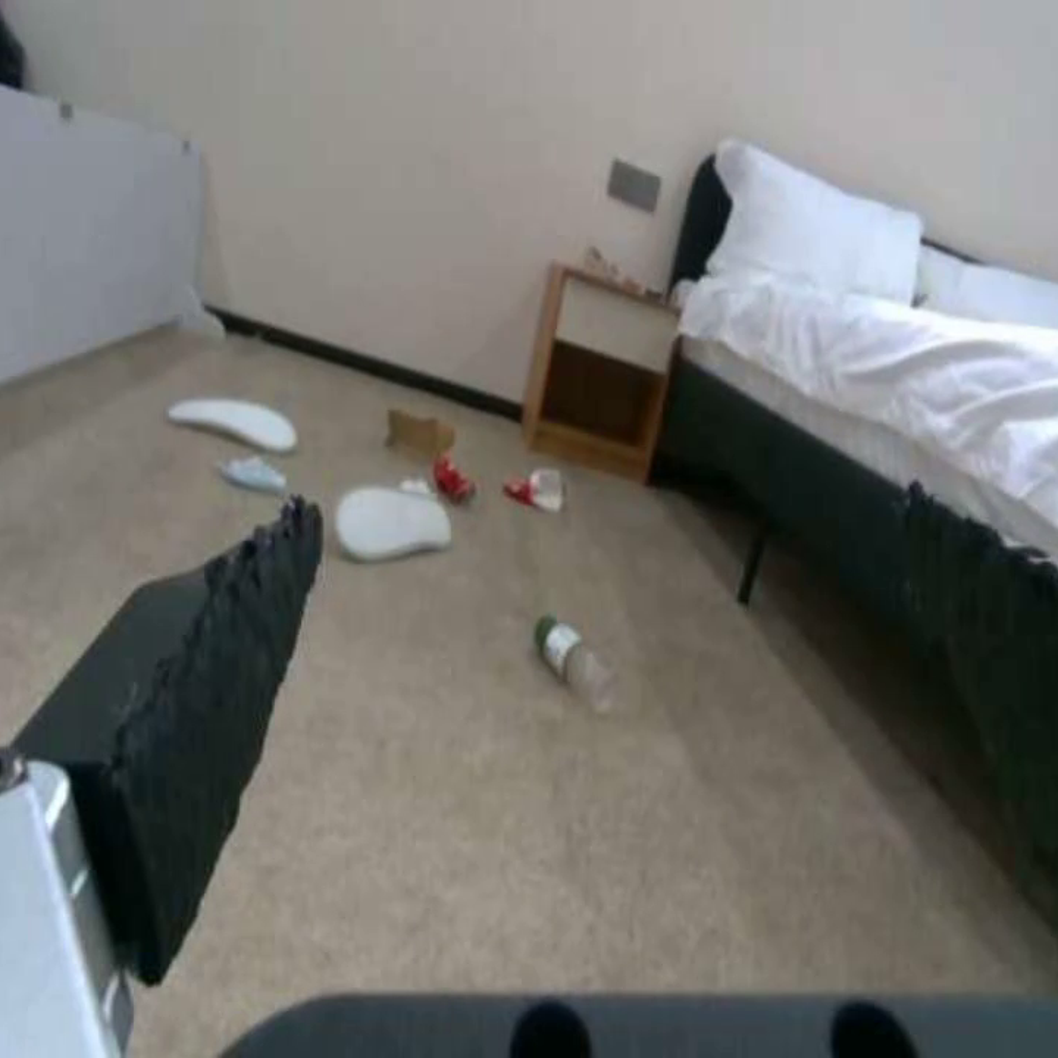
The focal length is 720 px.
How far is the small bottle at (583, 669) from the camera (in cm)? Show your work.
Physical span ≈ 16.0 cm
Opposite edges: (537, 623), (610, 696)
Span in pixels = sqrt((610 - 537)^2 + (696 - 623)^2) = 103 px
Depth = focal length * physical span / span in pixels = 720 * 16.0 / 103 = 111.8 cm
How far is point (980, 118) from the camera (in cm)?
259.6
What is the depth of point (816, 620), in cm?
173.4
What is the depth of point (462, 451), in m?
2.071
